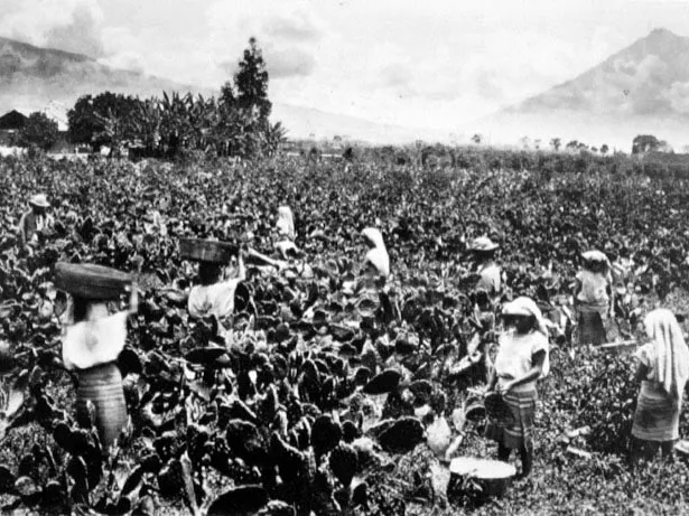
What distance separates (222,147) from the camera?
1217 inches

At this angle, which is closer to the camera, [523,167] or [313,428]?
[313,428]

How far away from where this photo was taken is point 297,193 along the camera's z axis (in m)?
17.0

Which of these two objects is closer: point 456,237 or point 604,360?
point 604,360

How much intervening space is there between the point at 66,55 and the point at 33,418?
723 centimetres

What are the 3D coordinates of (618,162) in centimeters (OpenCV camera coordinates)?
(1377, -478, 3667)

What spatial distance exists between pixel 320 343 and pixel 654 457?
117 inches

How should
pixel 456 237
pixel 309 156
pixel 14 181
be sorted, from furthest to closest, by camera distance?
pixel 309 156 > pixel 14 181 > pixel 456 237

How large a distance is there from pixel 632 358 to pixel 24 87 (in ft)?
112

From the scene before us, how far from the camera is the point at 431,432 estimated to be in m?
3.48

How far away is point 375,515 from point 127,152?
2830 centimetres

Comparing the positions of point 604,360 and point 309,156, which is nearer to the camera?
point 604,360

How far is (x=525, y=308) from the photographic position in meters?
5.12

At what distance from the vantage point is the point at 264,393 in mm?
3226

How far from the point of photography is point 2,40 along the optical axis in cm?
819

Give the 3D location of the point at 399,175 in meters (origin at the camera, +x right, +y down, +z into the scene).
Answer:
(1.77, -2.68, 23.31)

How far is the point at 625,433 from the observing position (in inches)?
225

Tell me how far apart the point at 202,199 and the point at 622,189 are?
1175 cm

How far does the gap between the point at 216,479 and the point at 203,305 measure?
3.81ft

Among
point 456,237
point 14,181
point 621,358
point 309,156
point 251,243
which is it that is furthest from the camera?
point 309,156

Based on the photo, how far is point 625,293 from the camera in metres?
8.53

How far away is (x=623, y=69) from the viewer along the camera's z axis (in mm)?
12546

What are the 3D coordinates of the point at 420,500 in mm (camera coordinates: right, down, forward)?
(394, 1262, 3746)
